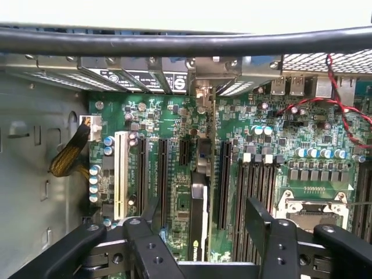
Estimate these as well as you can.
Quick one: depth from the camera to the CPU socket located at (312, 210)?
Approximately 23.3 cm.
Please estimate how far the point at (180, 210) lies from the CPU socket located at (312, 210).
approx 13.5 cm
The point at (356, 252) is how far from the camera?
That's 8.0 cm.
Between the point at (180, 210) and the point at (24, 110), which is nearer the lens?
the point at (24, 110)
